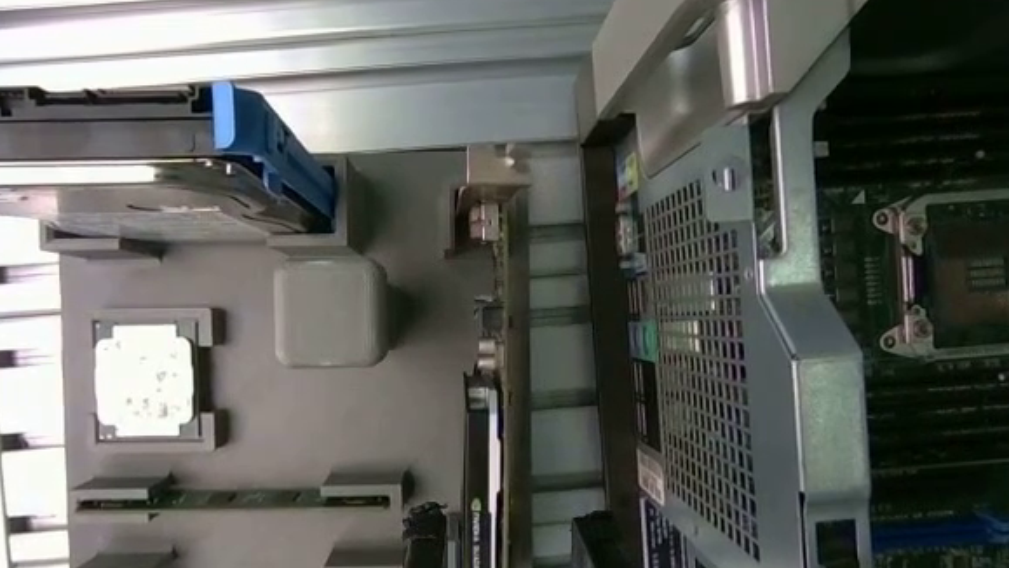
True or false: from the camera, it is false that the grey post at (330,309) is right of the gpu at (485,427)?
Answer:
true
Which direction, right or left as seen by the camera, moves the grey post at (330,309) horizontally farther from the gpu at (485,427)?
Answer:
left
